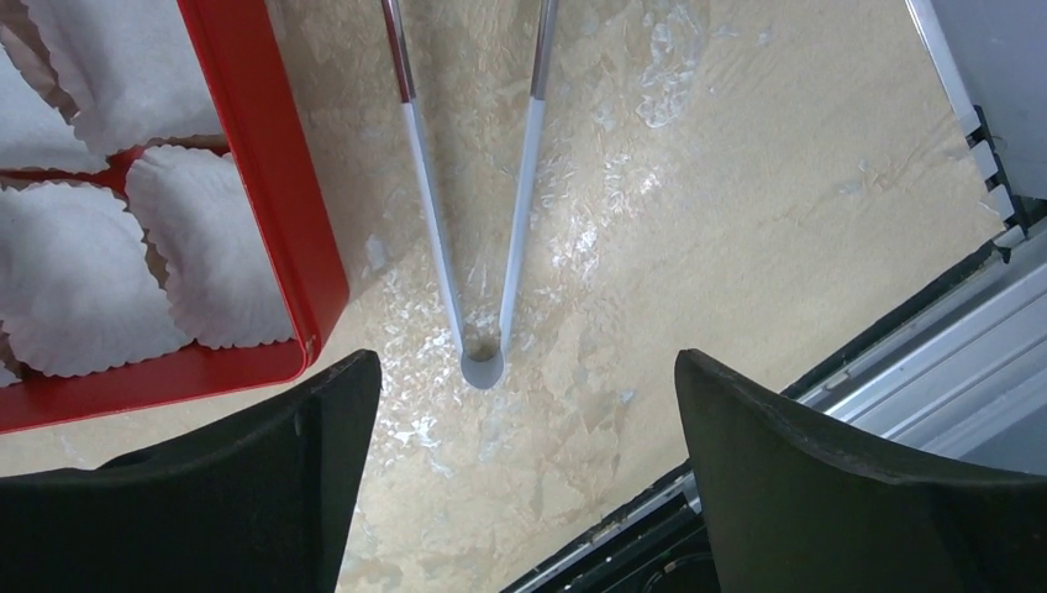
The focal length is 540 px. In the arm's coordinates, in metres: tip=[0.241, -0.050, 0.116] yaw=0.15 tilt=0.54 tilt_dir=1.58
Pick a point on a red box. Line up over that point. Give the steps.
Red box: pixel (278, 187)
Where the gripper would land: (511, 256)
Offset right in the picture ~ -0.082 m
Offset up in the picture ~ 0.041 m
Picture right, in the arm's axes = (cos(yaw), sin(yaw)) = (cos(0.15), sin(0.15)) = (0.989, 0.149)
Picture up, in the arm's axes = (-sin(yaw), cos(yaw)) = (-0.149, 0.989)
Move = offset right * picture right + offset up * picture up = -0.082 * (0.989, 0.149) + 0.041 * (-0.149, 0.989) = (-0.087, 0.028) m
Goal = tip + move = (0.241, -0.050) + (-0.087, 0.028) = (0.154, -0.022) m
Length of the move = sqrt((-0.087)**2 + 0.028**2) = 0.091 m
Already lined up (within 0.02 m)? 0.091 >= 0.02, so no
